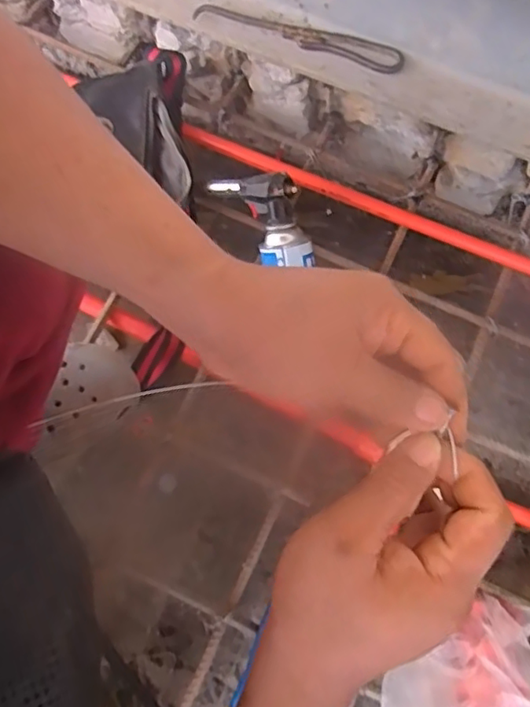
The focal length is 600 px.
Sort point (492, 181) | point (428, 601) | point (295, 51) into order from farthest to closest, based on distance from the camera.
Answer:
point (492, 181)
point (295, 51)
point (428, 601)

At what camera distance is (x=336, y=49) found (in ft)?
2.32

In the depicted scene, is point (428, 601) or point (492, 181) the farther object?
point (492, 181)

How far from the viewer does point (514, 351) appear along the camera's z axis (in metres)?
0.82

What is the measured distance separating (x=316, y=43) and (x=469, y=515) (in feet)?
2.07

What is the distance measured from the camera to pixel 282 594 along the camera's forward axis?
0.958 feet

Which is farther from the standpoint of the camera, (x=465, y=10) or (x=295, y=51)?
(x=295, y=51)

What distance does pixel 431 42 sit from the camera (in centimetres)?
66.0

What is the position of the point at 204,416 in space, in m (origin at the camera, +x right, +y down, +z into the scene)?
(-0.076, 0.077, 0.811)

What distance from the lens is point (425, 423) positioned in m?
0.30

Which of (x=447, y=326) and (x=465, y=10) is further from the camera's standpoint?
(x=447, y=326)

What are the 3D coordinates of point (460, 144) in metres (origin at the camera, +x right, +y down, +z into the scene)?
(0.276, -0.297, 0.794)

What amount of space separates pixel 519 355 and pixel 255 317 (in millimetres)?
651

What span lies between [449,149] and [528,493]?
0.47 m

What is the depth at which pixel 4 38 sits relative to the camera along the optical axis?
26.8cm

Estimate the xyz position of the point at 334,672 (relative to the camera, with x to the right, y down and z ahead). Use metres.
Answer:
(0.033, 0.140, 0.286)

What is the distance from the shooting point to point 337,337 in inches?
10.73

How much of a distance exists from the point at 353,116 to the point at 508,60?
26.1 centimetres

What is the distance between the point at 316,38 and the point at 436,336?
56.6 centimetres

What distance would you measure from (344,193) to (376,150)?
15.4 centimetres

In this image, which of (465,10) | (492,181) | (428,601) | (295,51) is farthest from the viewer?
(492,181)

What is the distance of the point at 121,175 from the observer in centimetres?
28.4

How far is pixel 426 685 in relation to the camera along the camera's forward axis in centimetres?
61.9
